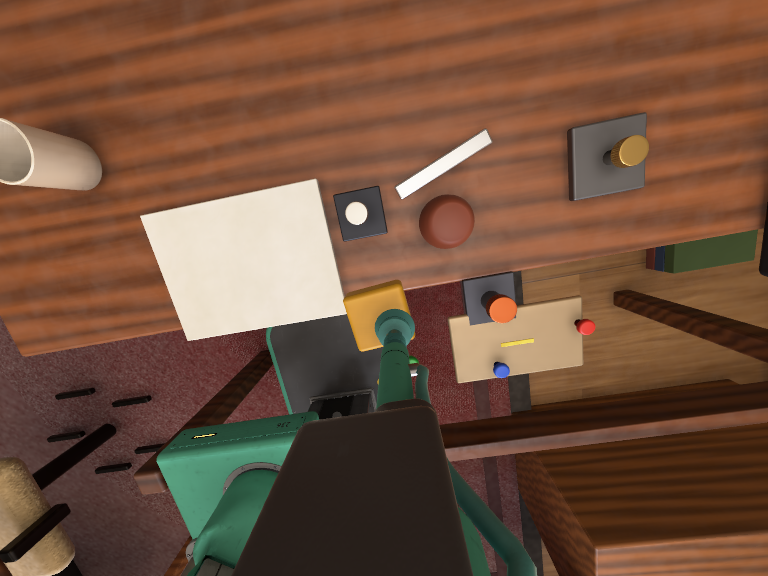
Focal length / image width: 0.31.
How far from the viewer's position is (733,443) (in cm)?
101.1

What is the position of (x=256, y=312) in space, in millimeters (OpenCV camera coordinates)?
(-238, 46, 505)

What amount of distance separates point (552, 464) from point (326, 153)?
1339 mm

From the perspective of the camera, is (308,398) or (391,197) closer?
(391,197)

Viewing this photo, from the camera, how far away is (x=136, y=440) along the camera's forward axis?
1494 millimetres

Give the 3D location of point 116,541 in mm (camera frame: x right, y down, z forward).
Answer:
(-1664, 1577, 1683)

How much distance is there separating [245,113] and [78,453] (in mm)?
1817

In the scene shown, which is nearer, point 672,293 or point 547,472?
point 547,472

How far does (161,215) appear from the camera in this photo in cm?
46.9

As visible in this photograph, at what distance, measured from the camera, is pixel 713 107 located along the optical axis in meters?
0.413

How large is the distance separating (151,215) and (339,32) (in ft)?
1.409

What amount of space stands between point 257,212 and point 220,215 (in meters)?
0.066

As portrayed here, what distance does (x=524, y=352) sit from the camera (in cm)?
50.8

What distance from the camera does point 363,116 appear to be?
43.3 cm

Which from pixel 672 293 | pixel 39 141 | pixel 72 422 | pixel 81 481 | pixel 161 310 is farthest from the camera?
pixel 81 481

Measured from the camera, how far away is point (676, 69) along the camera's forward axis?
0.404 m

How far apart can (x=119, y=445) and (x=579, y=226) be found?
230.7 cm

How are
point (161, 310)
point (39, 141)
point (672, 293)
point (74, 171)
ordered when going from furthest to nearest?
point (672, 293) > point (161, 310) > point (74, 171) > point (39, 141)

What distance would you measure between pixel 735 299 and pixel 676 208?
1.365 meters

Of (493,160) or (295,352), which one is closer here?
(493,160)

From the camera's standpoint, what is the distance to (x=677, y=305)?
3.265 feet

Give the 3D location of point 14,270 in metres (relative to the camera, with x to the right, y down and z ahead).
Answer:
(-0.704, -0.033, 0.515)

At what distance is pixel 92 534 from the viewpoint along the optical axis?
1.676 meters
